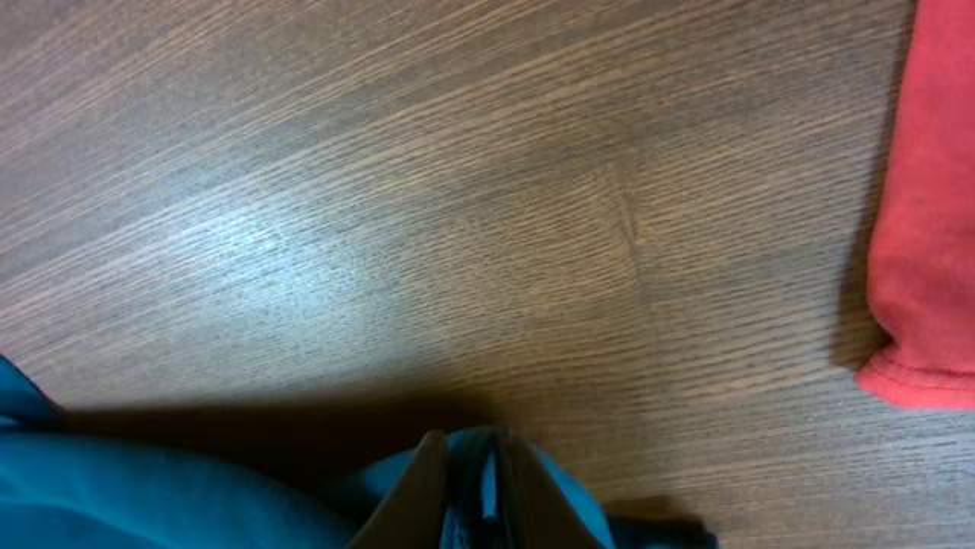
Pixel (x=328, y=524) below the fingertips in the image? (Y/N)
Y.

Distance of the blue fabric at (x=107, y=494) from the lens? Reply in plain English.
By my estimate, the blue fabric at (x=107, y=494) is 23.5 centimeters from the camera.

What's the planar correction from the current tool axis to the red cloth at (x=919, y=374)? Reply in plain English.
Aligning the claw with the red cloth at (x=919, y=374) in the end effector's frame takes 14.4 centimeters right and 2.7 centimeters down.

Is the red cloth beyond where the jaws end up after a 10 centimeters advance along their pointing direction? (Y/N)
N

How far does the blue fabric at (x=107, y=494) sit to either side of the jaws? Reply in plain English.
The lateral shift required before the jaws line up with the blue fabric at (x=107, y=494) is 18.1 centimeters left.

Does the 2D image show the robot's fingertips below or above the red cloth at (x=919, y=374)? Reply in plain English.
The robot's fingertips appear below the red cloth at (x=919, y=374) in the 2D image.

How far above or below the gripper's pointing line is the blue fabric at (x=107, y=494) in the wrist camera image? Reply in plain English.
Seen from the wrist camera, the blue fabric at (x=107, y=494) sits off the gripper axis vertically, at 12.3 centimeters down.

